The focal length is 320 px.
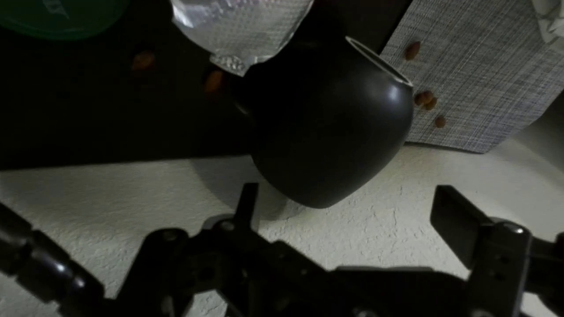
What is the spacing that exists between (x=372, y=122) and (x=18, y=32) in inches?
8.14

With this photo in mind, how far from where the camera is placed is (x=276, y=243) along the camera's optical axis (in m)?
0.098

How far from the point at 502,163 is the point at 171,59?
0.456m

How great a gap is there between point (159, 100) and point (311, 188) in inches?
5.11

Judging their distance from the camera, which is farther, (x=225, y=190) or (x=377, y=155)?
(x=225, y=190)

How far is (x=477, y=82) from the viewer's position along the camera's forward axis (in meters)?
0.362

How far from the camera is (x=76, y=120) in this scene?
0.752 feet

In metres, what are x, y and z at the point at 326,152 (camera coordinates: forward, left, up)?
(0.211, -0.028, 0.005)

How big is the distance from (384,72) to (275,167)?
96 millimetres

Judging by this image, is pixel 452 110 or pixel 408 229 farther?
pixel 452 110

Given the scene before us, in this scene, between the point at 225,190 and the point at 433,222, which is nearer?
the point at 433,222

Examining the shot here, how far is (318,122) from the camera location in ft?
0.675

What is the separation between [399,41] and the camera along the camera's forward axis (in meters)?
0.278

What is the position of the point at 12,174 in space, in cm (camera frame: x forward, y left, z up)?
(23.9, 20.0, -1.1)

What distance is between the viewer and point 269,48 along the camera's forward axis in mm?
162

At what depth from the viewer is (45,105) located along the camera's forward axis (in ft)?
0.700

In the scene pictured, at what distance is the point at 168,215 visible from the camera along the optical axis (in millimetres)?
254

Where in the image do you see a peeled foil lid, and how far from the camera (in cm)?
(242, 30), 14.6 cm
